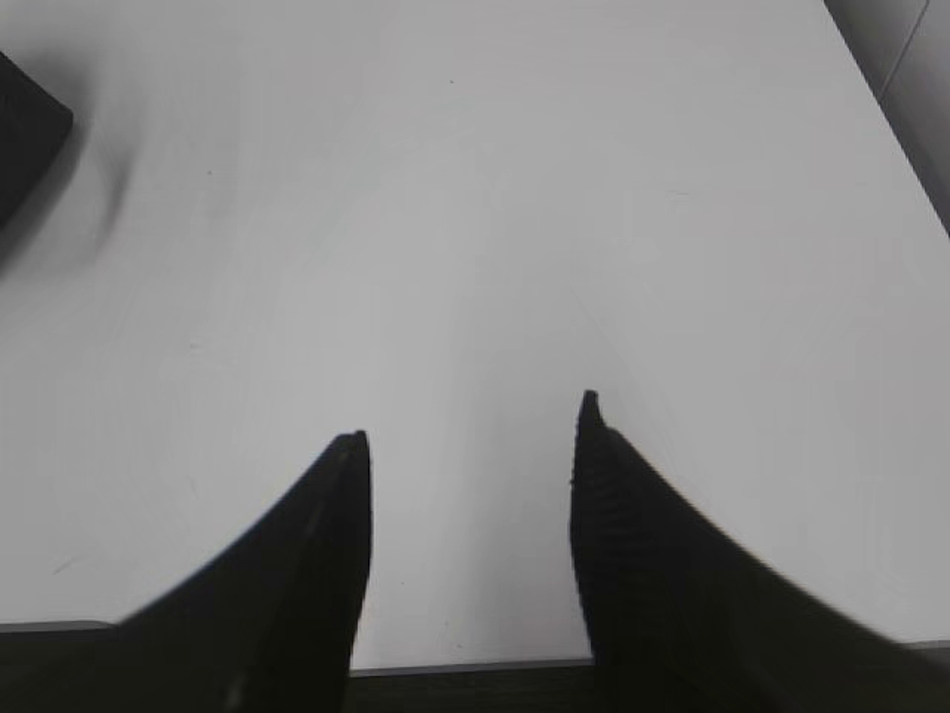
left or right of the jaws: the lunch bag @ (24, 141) Left
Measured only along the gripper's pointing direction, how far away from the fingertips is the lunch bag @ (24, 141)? 35.9 cm
